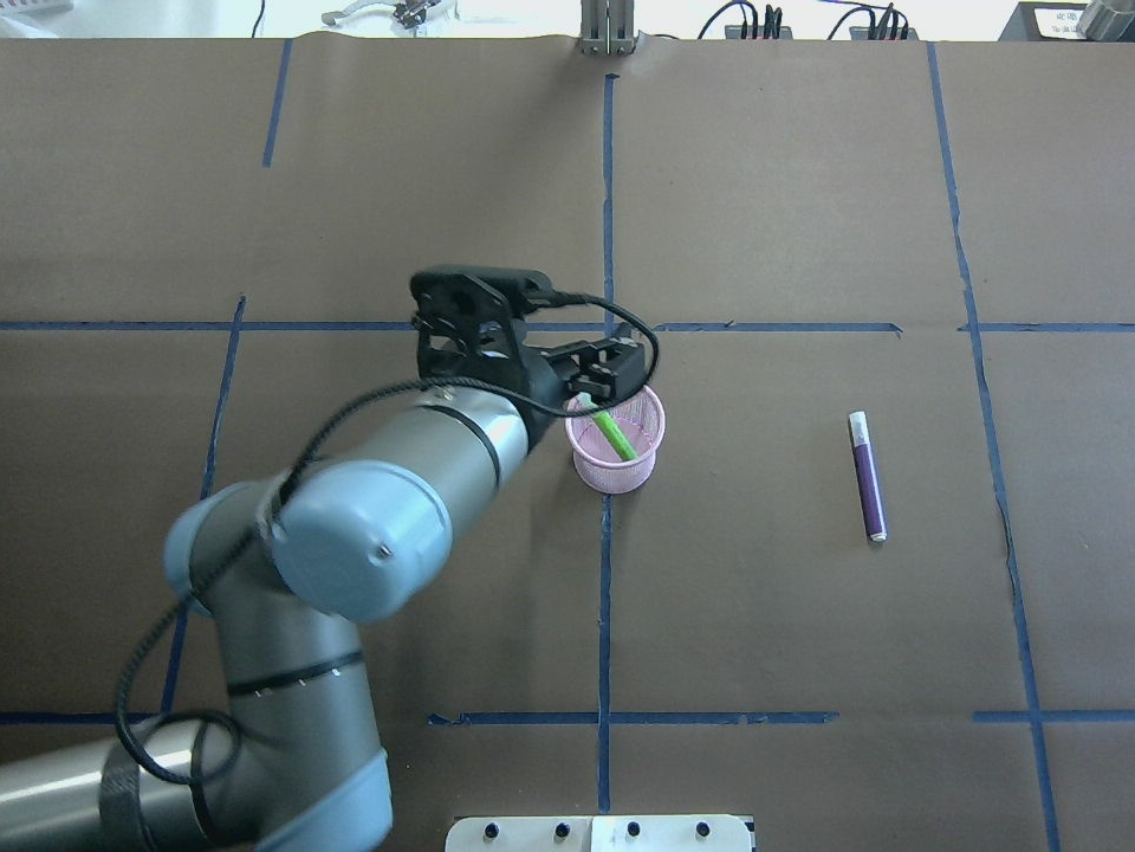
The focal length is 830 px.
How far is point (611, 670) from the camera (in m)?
0.773
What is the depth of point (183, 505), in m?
0.824
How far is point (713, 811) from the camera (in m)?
0.720
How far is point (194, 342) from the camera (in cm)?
88.8
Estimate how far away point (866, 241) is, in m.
0.937
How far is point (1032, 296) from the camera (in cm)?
91.6
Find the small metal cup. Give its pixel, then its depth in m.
(1106, 20), 1.078 m
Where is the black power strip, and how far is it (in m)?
(748, 27), 1.131 m
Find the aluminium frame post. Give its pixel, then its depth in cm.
(607, 26), 99.3 cm
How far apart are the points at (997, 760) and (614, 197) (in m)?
0.698
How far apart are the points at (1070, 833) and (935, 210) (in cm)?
64.9
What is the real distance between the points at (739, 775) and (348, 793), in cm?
40.0
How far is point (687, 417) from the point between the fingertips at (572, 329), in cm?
22.5
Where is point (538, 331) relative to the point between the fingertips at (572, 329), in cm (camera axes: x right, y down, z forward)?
-5.2, -2.3, 22.2
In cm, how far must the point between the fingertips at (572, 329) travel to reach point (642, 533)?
24.4
